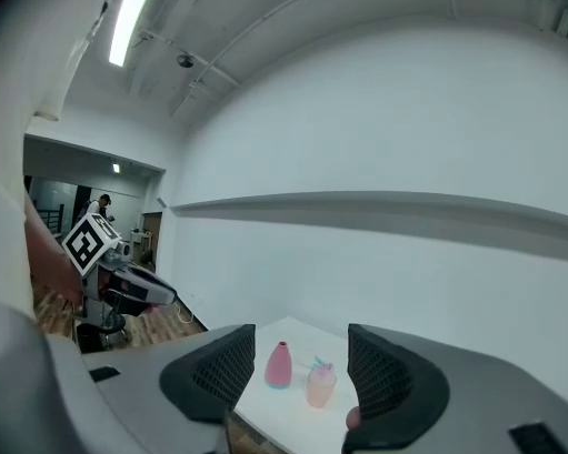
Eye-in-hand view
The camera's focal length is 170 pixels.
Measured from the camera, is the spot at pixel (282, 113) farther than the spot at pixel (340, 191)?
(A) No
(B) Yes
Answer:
B
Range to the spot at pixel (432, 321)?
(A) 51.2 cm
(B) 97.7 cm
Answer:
A
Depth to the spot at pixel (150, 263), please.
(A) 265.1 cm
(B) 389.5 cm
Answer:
B
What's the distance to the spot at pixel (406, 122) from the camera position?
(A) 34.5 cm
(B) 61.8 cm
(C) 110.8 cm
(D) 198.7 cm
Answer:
B
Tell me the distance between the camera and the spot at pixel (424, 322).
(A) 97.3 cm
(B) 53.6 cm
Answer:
B
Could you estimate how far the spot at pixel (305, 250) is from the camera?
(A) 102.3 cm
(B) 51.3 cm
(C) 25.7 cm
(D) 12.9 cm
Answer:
A
